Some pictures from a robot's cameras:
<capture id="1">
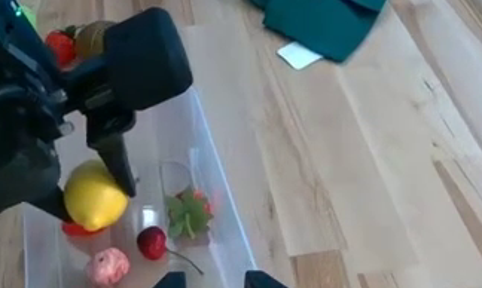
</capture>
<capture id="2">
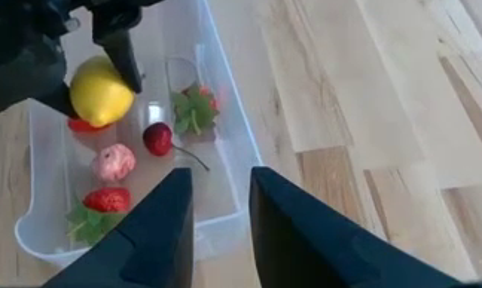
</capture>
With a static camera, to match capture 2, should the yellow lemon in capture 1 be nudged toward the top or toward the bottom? toward the top
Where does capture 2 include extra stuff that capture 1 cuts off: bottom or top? bottom
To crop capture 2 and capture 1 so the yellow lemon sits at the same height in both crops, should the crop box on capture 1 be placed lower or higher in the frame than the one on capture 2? lower
